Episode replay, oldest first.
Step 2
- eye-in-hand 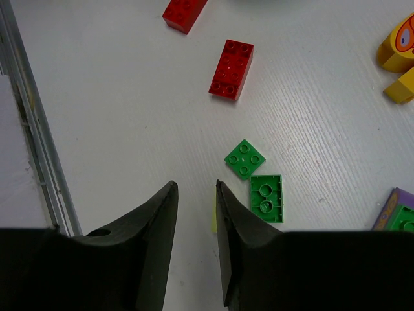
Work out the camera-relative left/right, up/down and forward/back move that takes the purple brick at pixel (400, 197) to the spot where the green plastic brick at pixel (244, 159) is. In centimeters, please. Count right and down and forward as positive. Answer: (-13.7, -3.5, +3.6)
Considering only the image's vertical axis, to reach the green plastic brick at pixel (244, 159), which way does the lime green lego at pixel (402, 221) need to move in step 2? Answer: up
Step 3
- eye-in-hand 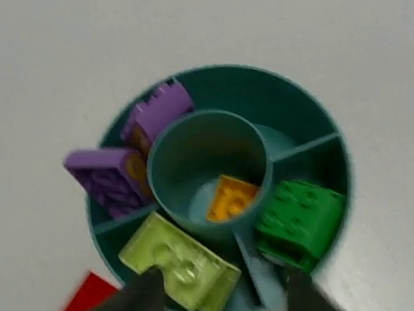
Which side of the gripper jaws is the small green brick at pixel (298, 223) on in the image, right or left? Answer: right
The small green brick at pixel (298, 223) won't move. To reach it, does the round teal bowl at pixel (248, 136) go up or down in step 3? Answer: down
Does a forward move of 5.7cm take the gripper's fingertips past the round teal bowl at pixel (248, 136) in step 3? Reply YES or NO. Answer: NO
